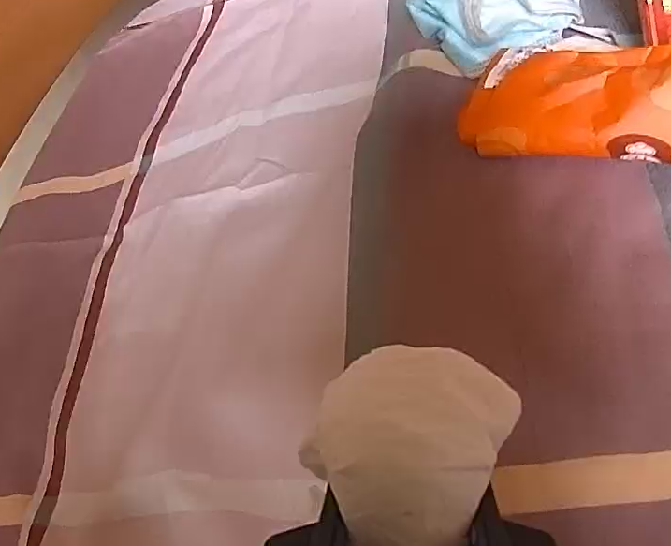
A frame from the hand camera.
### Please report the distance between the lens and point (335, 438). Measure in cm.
Around 11cm.

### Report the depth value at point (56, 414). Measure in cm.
Around 25cm.

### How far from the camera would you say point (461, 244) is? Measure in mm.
Around 211mm.

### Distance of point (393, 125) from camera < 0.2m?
No.

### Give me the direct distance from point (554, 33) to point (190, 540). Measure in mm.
Around 259mm.

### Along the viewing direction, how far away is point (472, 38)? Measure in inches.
Around 10in.

